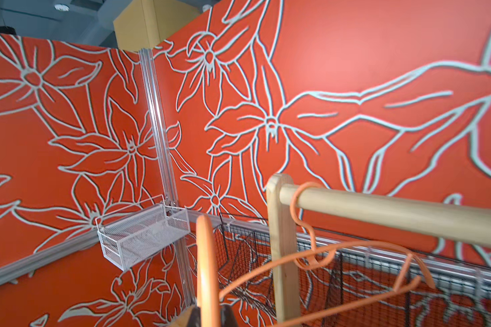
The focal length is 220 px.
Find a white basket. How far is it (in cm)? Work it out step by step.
Position in the image: (133, 236)
Edges: (101, 246), (189, 222)
Apparent span = √((189 - 101)² + (246 - 222)²) = 91 px
Actual span ≈ 28.0 cm
Distance = focal length · actual span / apparent span = 220 · 28.0 / 91 = 67.7 cm
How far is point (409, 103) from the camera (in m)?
0.36
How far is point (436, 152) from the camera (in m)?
0.35
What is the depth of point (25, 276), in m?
0.58
